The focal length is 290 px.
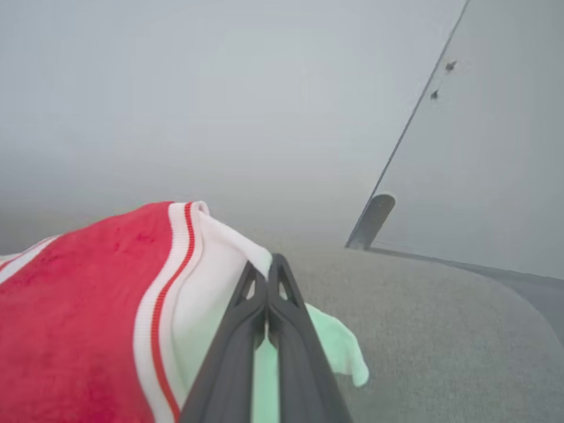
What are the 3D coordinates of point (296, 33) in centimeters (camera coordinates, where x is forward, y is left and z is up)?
(28.8, -1.4, 17.8)

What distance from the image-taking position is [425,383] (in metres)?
0.240

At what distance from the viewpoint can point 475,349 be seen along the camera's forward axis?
274mm

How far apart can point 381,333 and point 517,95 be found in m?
0.328

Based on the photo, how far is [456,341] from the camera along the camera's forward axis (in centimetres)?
27.5

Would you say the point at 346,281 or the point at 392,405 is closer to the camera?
the point at 392,405

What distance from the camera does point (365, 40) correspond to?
0.294 m

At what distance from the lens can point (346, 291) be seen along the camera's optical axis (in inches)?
11.30

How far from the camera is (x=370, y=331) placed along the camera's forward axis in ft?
0.858

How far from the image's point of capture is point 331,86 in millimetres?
331

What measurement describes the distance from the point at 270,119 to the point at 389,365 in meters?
0.290

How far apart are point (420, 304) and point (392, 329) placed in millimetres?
50

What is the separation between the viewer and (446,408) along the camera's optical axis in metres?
0.230

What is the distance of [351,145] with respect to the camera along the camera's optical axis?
39.7cm

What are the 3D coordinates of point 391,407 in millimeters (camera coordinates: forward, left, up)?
(221, -83, -148)

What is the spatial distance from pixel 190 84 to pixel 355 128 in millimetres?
210

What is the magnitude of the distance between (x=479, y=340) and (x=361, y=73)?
29.5cm

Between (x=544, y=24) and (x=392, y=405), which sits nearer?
(x=392, y=405)

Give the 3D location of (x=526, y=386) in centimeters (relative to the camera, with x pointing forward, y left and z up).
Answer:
(25.9, -21.7, -15.6)

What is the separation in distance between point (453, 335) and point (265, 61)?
0.332 meters
